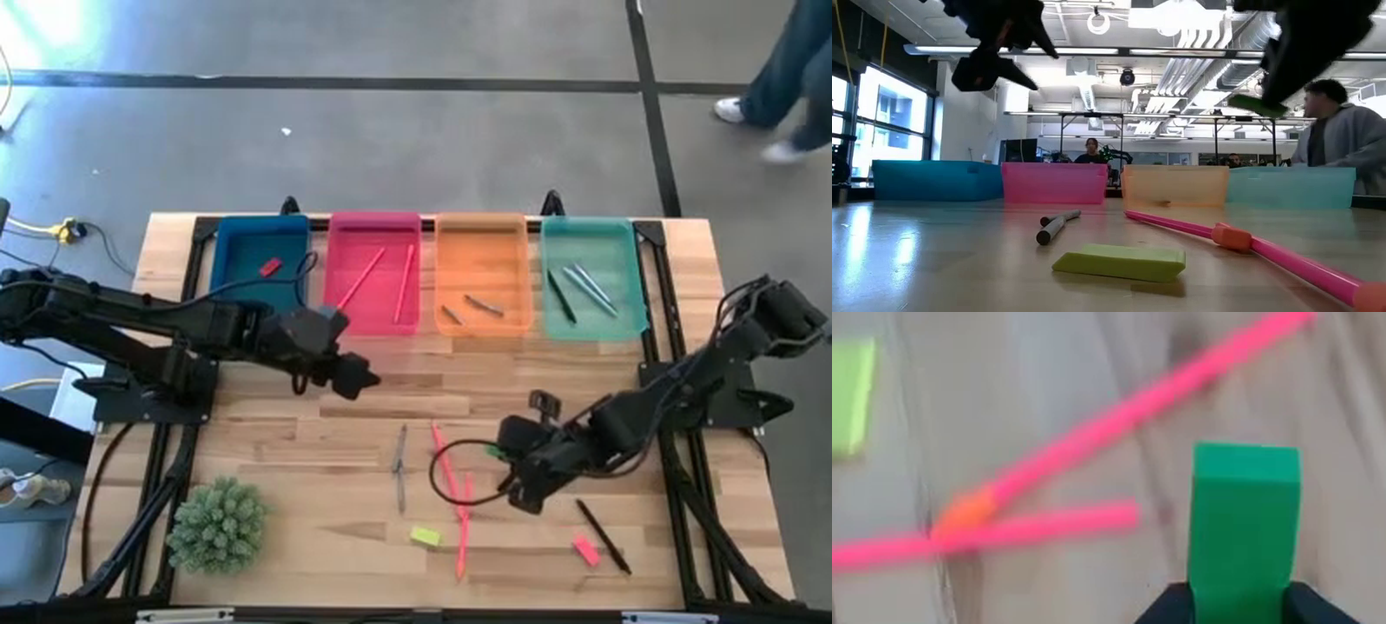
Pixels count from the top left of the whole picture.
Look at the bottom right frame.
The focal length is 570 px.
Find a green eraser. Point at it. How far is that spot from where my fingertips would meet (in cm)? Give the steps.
Where the fingertips would meet: at (1243, 608), depth ≈ 10.9 cm
Green eraser: at (1243, 573), depth ≈ 9.9 cm
Ahead = object depth - fingertip depth = 9.9 - 10.9 = -1.0 cm
Right of the fingertips ≈ -0.1 cm
Down from the fingertips ≈ -0.8 cm
Distance = sqrt(ahead^2 + right^2 + down^2) = sqrt((-1.0)^2 + (-0.1)^2 + (-0.8)^2) = 1.3 cm
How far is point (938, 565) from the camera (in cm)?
21.2
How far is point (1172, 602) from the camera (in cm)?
9.7
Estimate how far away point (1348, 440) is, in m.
0.218
